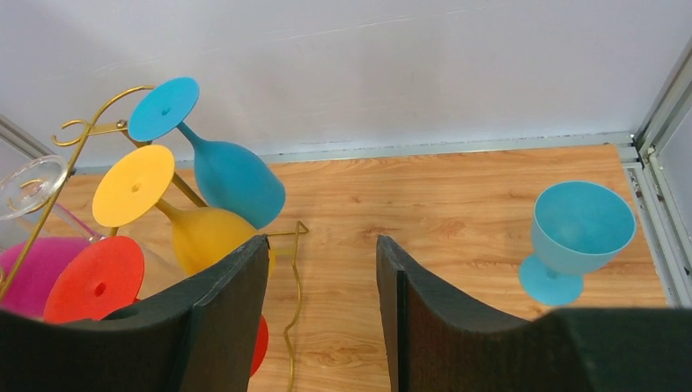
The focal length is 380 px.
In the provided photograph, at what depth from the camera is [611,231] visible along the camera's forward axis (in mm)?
378

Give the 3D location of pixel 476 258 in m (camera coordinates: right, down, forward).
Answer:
(0.184, 0.088, 0.536)

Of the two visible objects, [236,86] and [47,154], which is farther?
[47,154]

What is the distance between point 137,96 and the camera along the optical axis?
667mm

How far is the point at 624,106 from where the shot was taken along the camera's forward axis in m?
0.57

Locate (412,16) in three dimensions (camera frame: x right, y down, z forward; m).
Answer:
(0.086, -0.233, 0.490)

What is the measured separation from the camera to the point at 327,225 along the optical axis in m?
0.62

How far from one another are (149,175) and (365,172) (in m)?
0.42

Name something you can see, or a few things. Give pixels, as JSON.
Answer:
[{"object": "red glass", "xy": [99, 281]}]

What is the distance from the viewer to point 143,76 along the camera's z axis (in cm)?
62.6

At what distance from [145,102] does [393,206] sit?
390 mm

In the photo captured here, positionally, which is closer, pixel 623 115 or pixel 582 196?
pixel 582 196

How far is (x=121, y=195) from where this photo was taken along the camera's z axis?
0.939 ft

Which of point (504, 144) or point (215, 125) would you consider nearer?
point (504, 144)

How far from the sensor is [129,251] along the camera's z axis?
251mm

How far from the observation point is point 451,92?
583mm

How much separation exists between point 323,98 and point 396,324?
0.56 metres

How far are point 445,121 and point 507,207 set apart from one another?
174 millimetres
